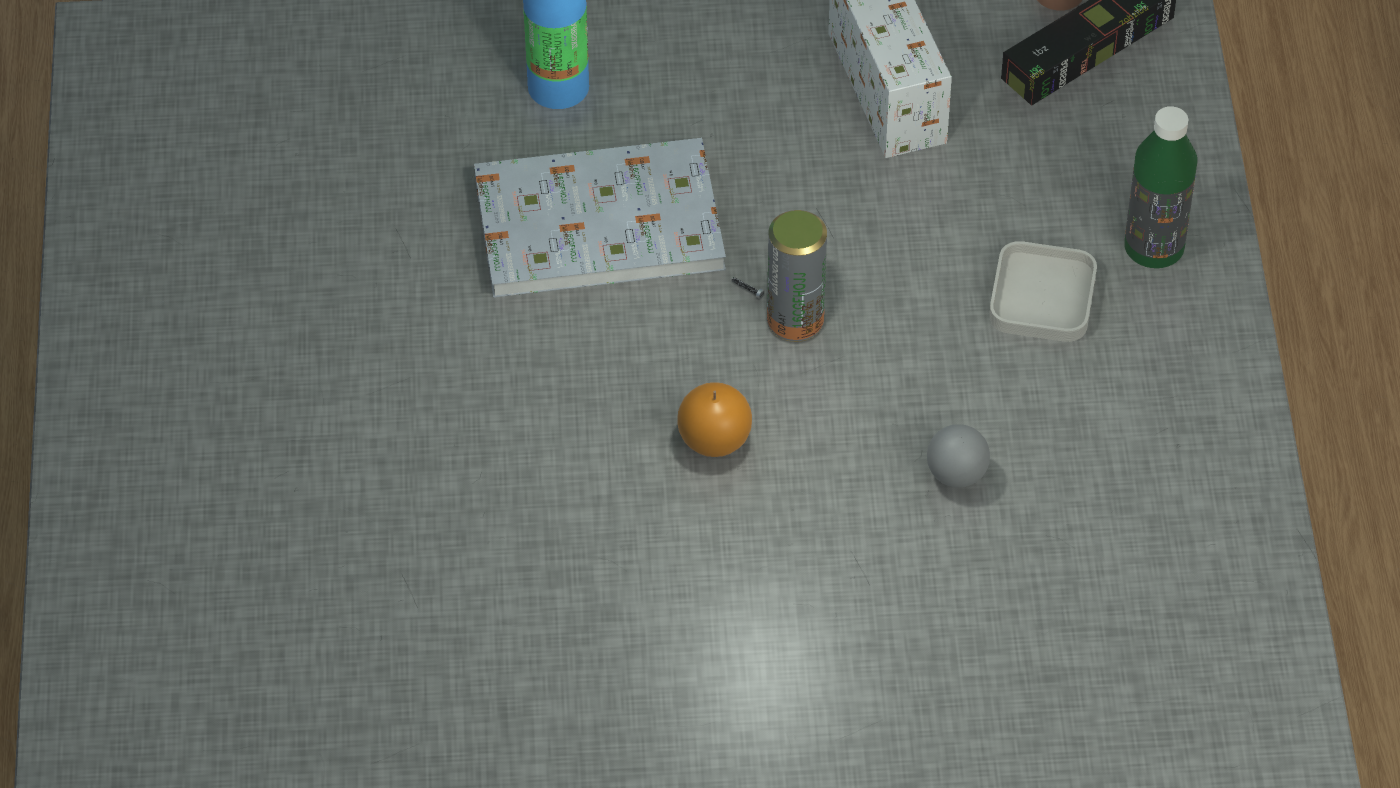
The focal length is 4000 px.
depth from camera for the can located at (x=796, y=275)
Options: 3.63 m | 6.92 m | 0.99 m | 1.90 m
3.63 m
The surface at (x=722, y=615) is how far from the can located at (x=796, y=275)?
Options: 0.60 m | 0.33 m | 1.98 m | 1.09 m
0.33 m
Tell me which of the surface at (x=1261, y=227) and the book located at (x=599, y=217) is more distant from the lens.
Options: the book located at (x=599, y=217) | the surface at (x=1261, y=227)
the surface at (x=1261, y=227)
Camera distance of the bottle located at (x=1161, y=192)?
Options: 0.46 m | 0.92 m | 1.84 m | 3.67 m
3.67 m
